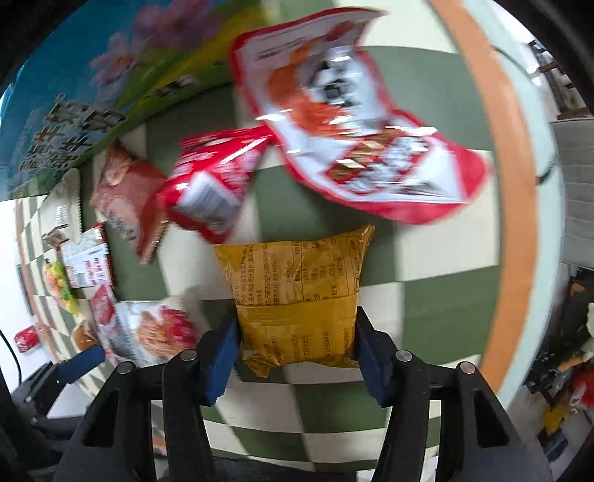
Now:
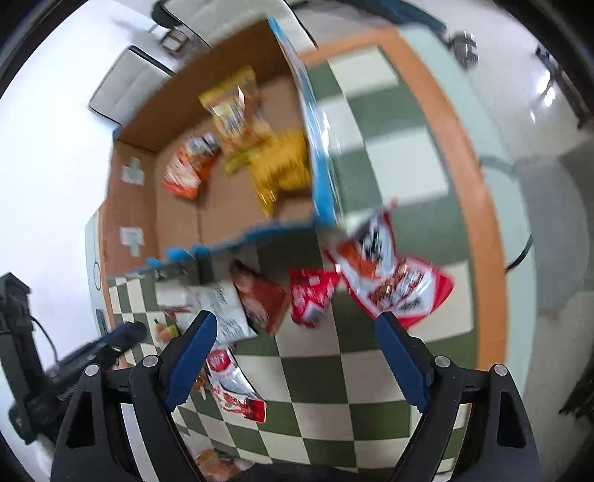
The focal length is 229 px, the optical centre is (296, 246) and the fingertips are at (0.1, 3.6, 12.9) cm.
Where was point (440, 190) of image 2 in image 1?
[441, 51]
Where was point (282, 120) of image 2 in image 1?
out of view
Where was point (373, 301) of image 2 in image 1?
[336, 182]
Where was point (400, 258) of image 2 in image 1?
[391, 109]
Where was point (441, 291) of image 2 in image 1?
[469, 175]
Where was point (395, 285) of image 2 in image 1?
[381, 155]
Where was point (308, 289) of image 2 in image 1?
[202, 154]
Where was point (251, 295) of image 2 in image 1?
[121, 190]
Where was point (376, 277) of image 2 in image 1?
[343, 136]
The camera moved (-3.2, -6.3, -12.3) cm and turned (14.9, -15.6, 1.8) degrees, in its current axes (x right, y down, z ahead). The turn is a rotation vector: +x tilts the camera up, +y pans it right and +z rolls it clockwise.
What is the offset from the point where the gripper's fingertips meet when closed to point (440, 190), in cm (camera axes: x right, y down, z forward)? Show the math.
Match in image 1: (441, 51)
Lens distortion: too large to triangulate
Estimated depth ≈ 21.0 cm
Right of the camera ≈ 15.9 cm
Down from the camera ≈ -6.2 cm
Offset = (right, down, depth) − fingertips = (15.9, -6.2, 21.0) − (0.1, 3.6, 12.9) = (15.8, -9.8, 8.1) cm
If I closed now, would that point be between the fingertips? no
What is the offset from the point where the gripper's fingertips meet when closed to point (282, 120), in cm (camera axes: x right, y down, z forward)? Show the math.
Match in image 1: out of view, so can't triangulate
Estimated depth ≈ 27.0 cm
Right of the camera ≈ -1.9 cm
Down from the camera ≈ -16.8 cm
Offset = (right, down, depth) − fingertips = (-1.9, -16.8, 27.0) − (0.1, 3.6, 12.9) = (-2.0, -20.4, 14.1) cm
If I closed now, would that point be between the fingertips? no
